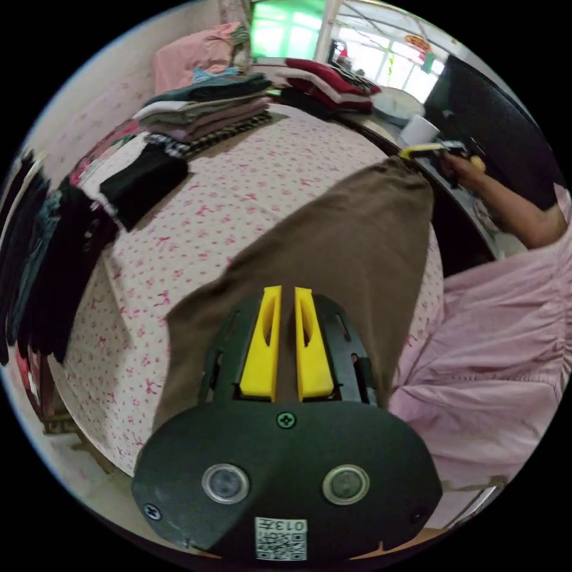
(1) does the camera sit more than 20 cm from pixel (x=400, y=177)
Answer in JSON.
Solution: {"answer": true}
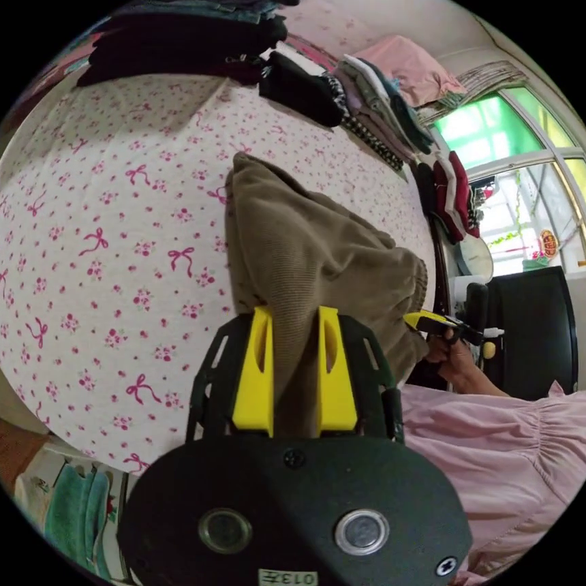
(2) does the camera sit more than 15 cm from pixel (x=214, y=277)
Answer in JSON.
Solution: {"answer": true}
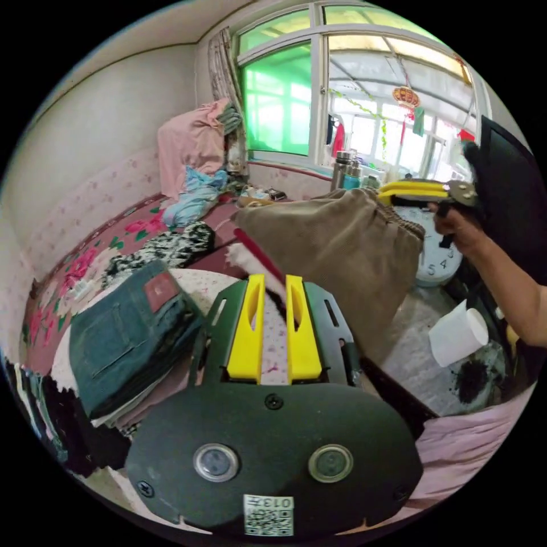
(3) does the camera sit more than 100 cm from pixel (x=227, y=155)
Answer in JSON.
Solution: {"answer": true}
